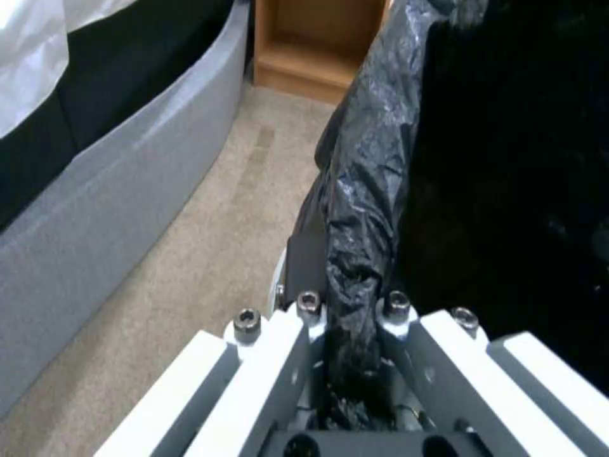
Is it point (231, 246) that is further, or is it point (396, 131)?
point (231, 246)

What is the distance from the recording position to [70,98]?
39.6cm

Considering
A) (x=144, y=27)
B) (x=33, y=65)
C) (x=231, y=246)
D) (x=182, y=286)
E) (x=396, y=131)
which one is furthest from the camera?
(x=231, y=246)

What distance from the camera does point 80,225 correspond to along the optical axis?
426 mm

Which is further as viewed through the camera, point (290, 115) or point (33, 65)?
point (290, 115)

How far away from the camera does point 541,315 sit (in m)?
0.22

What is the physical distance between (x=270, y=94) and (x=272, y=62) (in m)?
0.08

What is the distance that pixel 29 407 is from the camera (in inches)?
16.23

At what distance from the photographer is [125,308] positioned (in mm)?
523

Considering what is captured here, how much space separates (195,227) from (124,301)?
174 mm

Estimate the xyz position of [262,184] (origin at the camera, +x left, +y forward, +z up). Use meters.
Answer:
(0.101, 0.762, 0.077)

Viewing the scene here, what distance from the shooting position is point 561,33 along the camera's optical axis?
0.15m

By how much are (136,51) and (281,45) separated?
0.71m

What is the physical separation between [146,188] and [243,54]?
1.676ft

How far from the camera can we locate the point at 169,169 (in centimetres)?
58.4

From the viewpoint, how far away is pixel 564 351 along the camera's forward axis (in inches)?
8.12

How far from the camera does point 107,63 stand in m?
0.44

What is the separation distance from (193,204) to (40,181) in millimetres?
324

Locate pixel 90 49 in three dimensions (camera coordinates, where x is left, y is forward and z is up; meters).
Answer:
(0.279, 0.404, 0.173)

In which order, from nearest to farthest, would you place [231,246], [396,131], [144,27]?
[396,131] → [144,27] → [231,246]

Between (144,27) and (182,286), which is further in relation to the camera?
(182,286)

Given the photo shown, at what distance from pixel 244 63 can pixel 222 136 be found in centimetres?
31.2

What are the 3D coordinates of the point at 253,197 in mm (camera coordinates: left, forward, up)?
(118, 731, 51)
